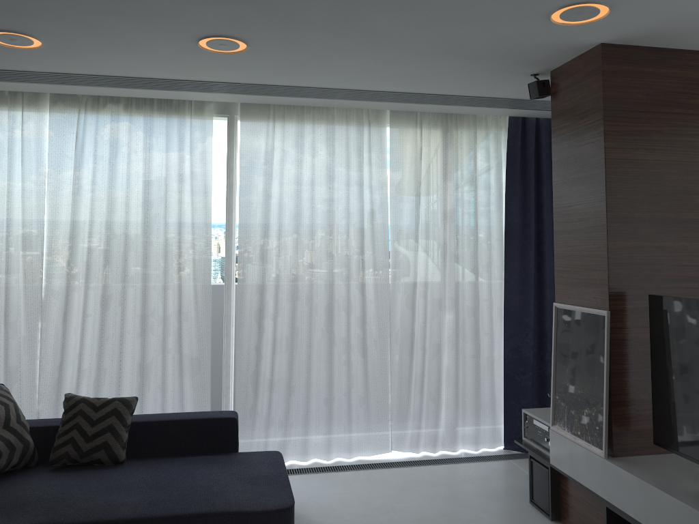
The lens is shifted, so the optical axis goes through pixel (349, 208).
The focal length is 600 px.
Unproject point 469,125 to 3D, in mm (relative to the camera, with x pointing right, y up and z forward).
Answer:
(927, 643, 4667)

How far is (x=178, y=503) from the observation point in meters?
2.82

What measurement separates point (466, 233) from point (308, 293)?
4.28 ft

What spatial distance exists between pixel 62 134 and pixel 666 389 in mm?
3932

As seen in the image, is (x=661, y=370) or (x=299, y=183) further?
(x=299, y=183)

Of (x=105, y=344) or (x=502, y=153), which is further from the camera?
(x=502, y=153)

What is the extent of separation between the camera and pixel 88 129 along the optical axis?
13.8 feet

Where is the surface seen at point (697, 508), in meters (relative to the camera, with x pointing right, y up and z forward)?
(1.35, -1.16, 2.33)

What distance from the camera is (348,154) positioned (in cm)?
447

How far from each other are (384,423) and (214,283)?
5.26 ft

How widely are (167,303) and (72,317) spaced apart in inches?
24.5

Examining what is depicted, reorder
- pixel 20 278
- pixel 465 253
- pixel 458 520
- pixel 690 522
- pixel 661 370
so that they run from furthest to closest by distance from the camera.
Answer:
1. pixel 465 253
2. pixel 20 278
3. pixel 458 520
4. pixel 661 370
5. pixel 690 522

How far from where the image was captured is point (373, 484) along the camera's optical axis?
387 cm

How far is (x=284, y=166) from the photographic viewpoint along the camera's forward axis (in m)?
4.39

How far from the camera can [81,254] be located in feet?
13.6

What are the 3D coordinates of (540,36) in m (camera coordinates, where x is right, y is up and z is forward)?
(0.94, 0.85, 2.97)

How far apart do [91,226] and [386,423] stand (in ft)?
8.24

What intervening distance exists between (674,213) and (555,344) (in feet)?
3.12

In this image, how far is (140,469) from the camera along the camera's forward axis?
10.6ft

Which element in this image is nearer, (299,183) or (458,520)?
(458,520)

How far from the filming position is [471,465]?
422 cm

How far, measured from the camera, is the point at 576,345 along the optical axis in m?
3.20

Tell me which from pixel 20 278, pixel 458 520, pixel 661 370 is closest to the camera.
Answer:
pixel 661 370
